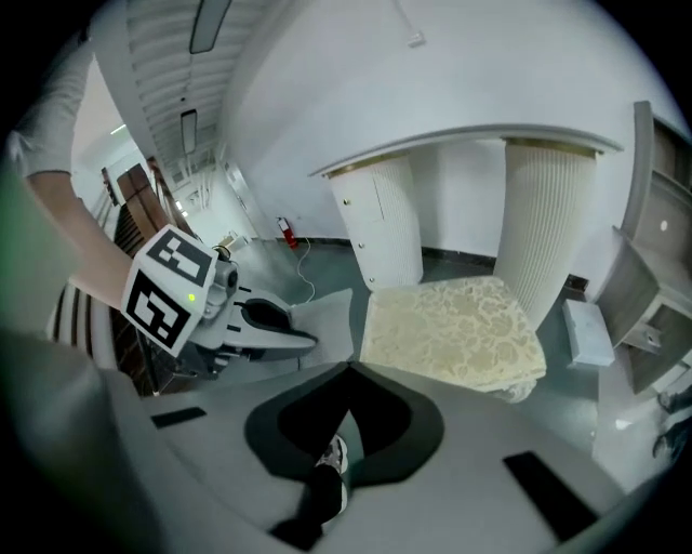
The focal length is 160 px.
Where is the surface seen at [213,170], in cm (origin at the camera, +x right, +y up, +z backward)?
(-319.2, 259.7, -275.2)

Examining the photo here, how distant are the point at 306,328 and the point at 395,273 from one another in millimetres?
738

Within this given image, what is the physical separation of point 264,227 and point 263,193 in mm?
917

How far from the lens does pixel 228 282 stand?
0.14m

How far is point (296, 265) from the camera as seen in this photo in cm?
176.7

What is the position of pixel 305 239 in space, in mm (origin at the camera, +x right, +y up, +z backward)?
(-598, 562, -2175)

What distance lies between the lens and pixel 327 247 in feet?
6.11

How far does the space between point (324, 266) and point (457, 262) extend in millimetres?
1117

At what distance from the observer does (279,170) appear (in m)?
1.60

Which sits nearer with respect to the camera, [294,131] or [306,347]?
[306,347]

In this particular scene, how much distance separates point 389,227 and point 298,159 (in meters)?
1.30

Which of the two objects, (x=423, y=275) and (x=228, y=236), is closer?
(x=423, y=275)

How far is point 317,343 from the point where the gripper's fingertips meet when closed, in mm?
93

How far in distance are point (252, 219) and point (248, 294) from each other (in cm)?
377.4

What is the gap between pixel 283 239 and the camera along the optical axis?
2.68 meters

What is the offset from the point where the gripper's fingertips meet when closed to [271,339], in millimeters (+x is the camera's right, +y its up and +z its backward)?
(-73, -8, -49)

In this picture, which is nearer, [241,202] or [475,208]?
[475,208]

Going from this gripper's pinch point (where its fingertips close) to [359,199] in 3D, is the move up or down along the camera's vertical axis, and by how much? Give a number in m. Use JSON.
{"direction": "up", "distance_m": 0.397}

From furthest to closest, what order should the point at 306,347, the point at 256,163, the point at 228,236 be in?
the point at 228,236, the point at 256,163, the point at 306,347

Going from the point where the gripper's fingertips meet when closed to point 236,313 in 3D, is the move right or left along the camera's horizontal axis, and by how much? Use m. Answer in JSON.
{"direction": "left", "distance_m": 0.106}

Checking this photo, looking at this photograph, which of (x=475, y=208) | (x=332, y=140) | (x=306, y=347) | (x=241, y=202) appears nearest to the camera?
(x=306, y=347)

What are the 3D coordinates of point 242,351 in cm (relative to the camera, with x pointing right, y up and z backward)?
(-10.7, -7.1, -14.0)

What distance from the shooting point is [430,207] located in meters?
0.92

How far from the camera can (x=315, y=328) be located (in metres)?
0.20

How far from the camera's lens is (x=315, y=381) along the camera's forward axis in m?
0.08

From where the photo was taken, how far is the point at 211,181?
2.98 metres

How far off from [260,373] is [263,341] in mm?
922
